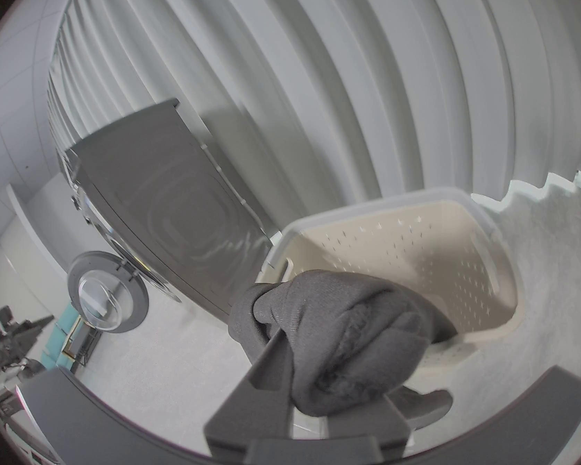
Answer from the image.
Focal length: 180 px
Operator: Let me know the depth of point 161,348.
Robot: The depth is 0.886 m.
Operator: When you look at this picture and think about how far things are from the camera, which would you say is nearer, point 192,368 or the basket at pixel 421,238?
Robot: The basket at pixel 421,238 is closer.
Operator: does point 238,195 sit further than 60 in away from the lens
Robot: no
